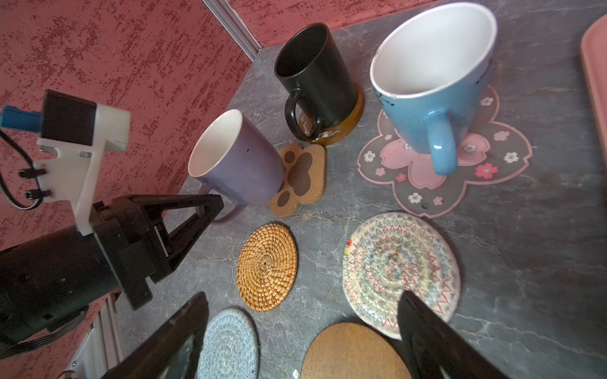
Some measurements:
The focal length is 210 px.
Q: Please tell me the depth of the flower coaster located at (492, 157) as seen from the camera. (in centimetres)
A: Approximately 20 centimetres
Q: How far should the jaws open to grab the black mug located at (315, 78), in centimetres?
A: Approximately 9 centimetres
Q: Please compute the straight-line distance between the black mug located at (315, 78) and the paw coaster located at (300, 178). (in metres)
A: Approximately 0.13 metres
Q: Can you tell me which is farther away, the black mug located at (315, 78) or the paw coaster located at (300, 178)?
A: The paw coaster
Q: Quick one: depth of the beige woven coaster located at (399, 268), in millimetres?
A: Approximately 202 millimetres
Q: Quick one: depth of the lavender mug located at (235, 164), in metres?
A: Approximately 0.22 metres
